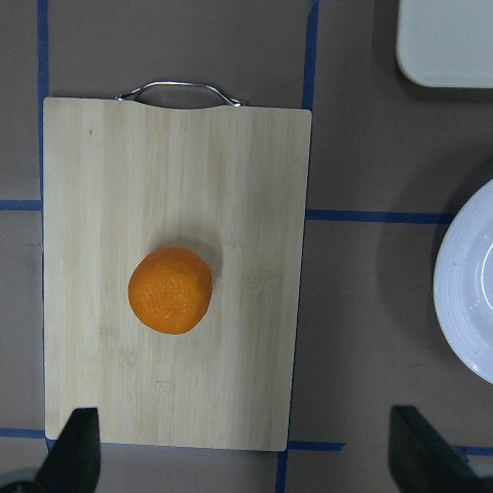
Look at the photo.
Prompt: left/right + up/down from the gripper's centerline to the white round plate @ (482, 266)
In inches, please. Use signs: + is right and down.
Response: (9.8, -0.4)

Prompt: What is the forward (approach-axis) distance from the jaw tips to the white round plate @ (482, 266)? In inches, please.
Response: 11.3

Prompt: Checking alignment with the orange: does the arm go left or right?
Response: left

